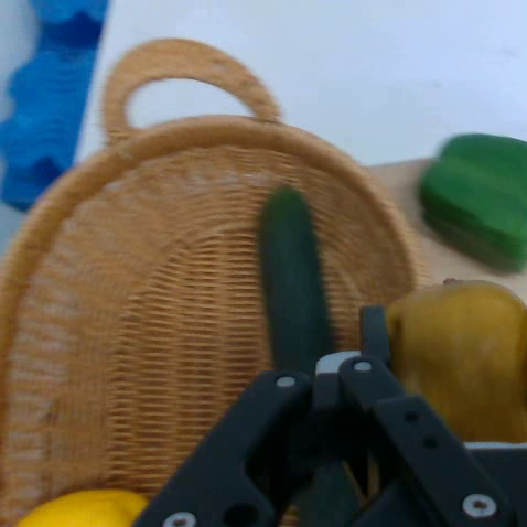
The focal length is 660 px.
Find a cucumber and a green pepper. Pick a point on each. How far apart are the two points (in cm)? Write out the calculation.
Cucumber: at (292, 277), depth ≈ 39.7 cm
Green pepper: at (491, 199), depth ≈ 38.1 cm
Gap in the image plane ≈ 12.3 cm
Depth gap = 39.7 − 38.1 = 1.6 cm
Straight-line distance = √(gap in the image plane² + depth gap²) = √(12.3² + 1.6²) = 12.4 cm
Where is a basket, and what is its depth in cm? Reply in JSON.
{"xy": [122, 332], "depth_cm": 44.9}
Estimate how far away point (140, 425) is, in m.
0.43
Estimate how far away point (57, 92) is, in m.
0.64
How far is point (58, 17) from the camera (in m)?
0.67
